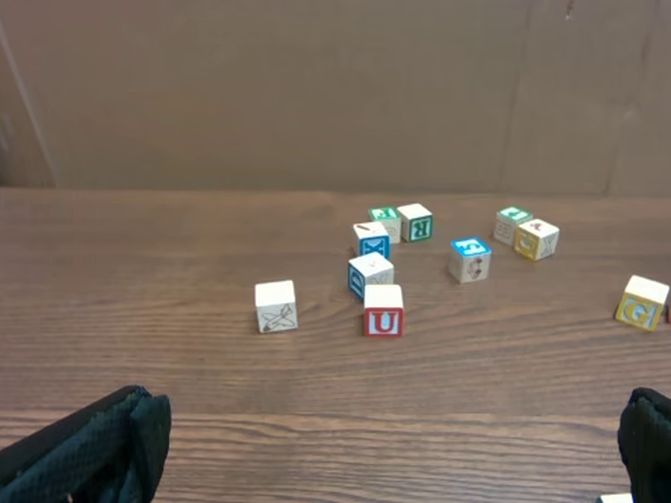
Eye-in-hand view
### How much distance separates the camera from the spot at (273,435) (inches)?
11.3

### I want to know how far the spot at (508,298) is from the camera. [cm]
39.7

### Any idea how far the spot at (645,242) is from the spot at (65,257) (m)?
0.624

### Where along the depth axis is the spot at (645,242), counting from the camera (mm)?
471

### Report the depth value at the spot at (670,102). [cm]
52.2

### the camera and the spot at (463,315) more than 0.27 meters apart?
yes

